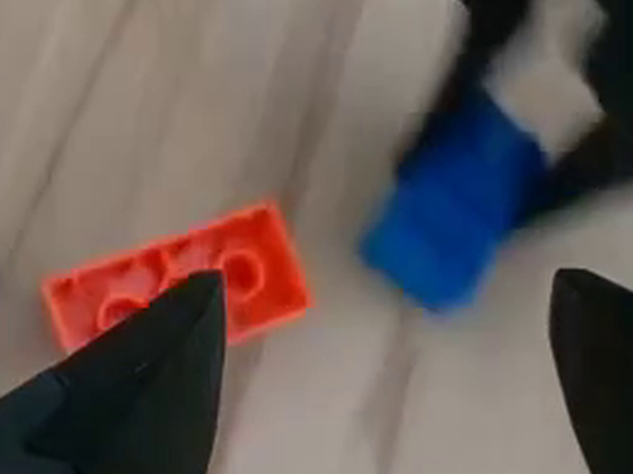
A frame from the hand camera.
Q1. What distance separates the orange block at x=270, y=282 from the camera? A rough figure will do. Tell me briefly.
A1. 8 inches or so.

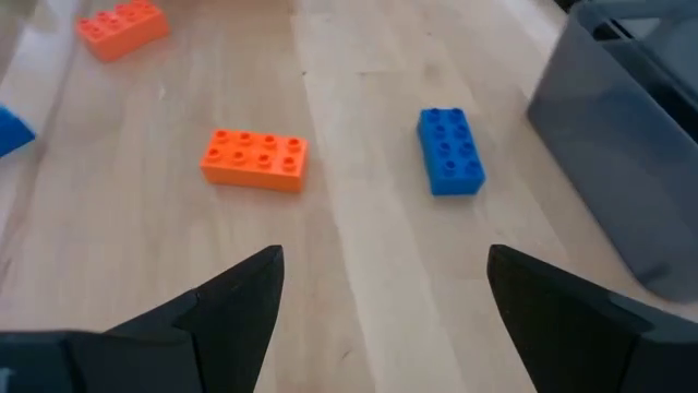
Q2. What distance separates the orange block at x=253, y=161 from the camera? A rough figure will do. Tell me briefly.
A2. 9 inches or so.

